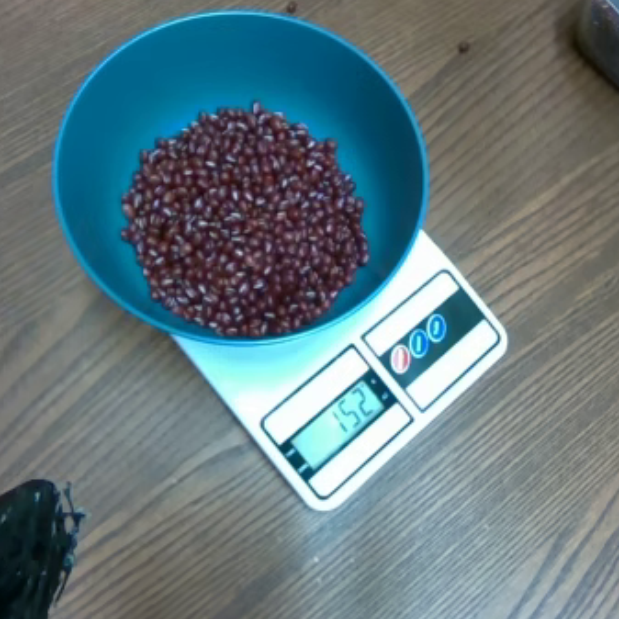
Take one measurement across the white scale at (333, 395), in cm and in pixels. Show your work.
True size ≈ 15.1 cm
Edges: (247, 430), (452, 266)
Apparent size = √((452 - 247)² + (430 - 266)²) = 263 px
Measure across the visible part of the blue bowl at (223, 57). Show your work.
True size ≈ 16.6 cm
Edges: (54, 178), (427, 178)
Apparent size = 427 - 54 = 373 px
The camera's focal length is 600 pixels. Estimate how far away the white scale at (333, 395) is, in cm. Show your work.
Distance = focal length × true size / apparent size = 600 × 15.1 / 263 = 34.4 cm
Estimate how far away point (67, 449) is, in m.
0.320
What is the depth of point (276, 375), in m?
0.324
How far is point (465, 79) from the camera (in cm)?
42.2
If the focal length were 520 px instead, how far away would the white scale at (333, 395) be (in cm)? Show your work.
Distance = focal length × true size / apparent size = 520 × 15.1 / 263 = 29.9 cm
